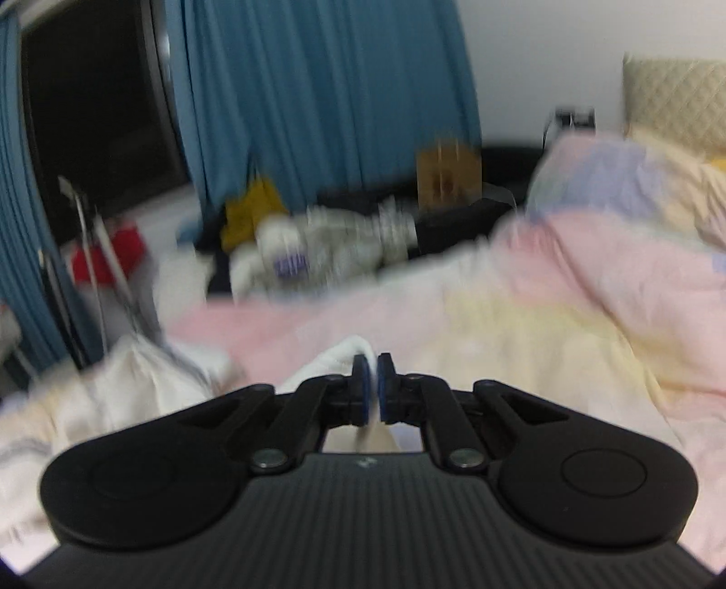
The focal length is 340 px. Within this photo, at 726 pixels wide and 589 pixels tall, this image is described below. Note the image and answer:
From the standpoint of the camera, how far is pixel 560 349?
383 mm

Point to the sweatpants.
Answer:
(327, 362)

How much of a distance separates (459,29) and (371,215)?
994 millimetres

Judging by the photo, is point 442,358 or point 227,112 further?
point 227,112

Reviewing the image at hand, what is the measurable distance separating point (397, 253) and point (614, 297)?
2.491ft

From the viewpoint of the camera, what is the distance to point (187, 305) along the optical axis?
0.948m

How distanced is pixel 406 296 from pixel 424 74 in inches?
49.53

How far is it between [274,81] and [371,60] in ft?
1.433

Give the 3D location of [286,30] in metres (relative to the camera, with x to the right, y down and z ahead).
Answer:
(-0.356, -1.090, 1.117)

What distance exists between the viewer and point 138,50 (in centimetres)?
108.3

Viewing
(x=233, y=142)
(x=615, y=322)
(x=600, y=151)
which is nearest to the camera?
(x=615, y=322)

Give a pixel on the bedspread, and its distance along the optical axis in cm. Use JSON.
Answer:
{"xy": [521, 326], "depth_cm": 44.6}

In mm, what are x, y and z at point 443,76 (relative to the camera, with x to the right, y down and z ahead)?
(342, -967, 1335)

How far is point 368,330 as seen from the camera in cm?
50.8

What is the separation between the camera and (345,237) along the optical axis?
1071 millimetres

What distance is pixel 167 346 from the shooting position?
1.360 feet

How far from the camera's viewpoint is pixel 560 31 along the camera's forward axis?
0.832m

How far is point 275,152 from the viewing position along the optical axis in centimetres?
134.4

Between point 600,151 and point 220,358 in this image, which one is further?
point 600,151
